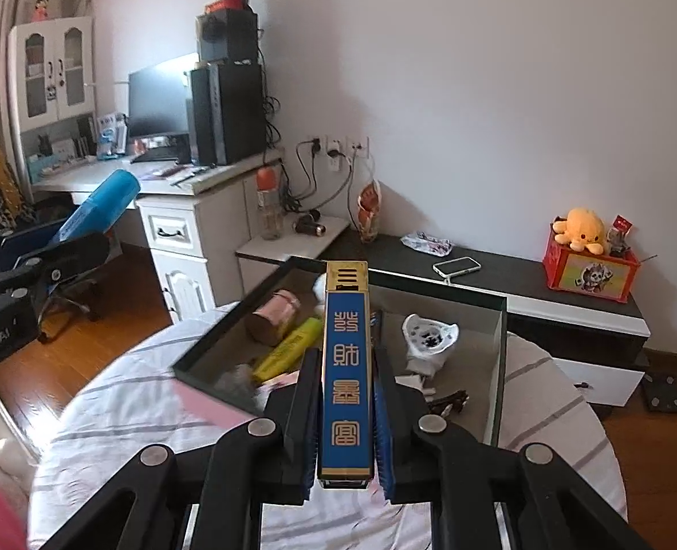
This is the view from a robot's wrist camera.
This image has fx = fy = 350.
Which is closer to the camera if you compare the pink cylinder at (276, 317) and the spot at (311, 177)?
The pink cylinder at (276, 317)
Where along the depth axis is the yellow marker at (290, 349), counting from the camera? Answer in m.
0.367 m
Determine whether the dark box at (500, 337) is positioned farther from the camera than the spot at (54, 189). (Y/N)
N
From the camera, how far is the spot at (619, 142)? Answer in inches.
35.0 in
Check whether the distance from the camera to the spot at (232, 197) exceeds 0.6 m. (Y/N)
Y
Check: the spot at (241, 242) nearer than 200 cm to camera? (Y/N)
Y
